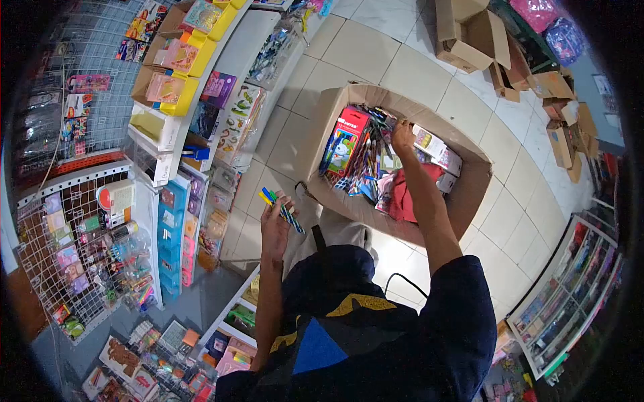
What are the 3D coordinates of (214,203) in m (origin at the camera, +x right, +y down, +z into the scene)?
(-0.704, -0.004, 1.325)

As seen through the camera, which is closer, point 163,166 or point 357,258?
point 357,258

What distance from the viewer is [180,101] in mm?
533

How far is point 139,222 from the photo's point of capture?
0.735 m

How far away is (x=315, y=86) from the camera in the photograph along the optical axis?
3.711ft

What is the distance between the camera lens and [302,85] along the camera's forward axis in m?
1.148

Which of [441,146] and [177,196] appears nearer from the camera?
[441,146]

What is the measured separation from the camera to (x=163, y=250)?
2.991 ft

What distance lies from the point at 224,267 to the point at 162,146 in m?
1.265

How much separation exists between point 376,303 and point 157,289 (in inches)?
47.12

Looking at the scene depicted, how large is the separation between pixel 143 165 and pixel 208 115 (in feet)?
1.300

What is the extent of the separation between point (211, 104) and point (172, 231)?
0.653 meters

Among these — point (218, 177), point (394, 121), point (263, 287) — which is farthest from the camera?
point (218, 177)

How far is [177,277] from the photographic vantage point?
3.342 ft

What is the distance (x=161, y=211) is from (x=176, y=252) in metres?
0.249

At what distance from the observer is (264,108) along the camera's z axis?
1080 millimetres

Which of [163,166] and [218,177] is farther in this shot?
[218,177]

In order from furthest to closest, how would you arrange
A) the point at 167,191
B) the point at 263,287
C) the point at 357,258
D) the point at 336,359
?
the point at 167,191, the point at 357,258, the point at 263,287, the point at 336,359

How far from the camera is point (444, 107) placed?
1031 millimetres

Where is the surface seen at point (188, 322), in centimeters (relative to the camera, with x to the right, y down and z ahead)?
(-83.2, 77.5, 100.6)

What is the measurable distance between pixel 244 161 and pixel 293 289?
1.007 m

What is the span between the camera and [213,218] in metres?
1.365

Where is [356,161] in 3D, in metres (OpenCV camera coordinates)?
(0.136, -0.143, 0.666)
